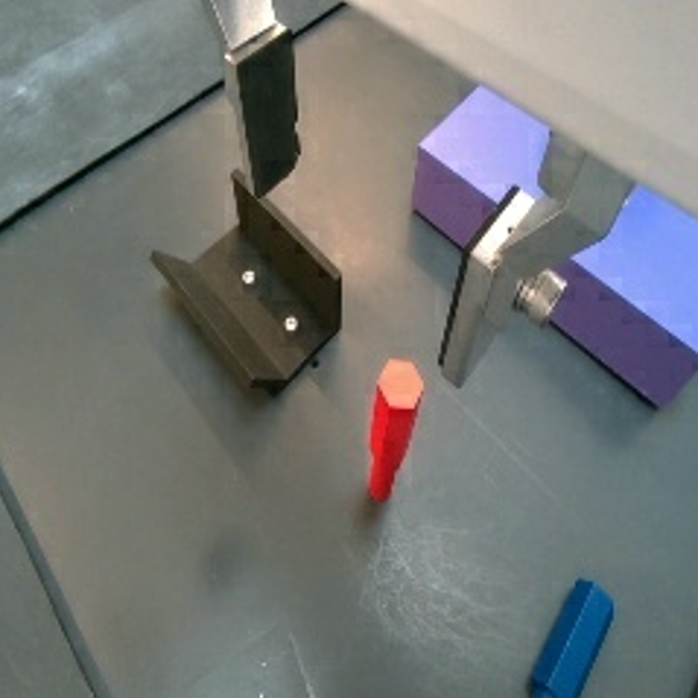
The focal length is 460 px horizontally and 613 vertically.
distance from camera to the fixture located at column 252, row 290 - 364 mm
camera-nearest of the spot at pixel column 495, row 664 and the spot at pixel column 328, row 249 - the spot at pixel column 495, row 664
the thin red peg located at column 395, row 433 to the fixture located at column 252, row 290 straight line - 178 mm
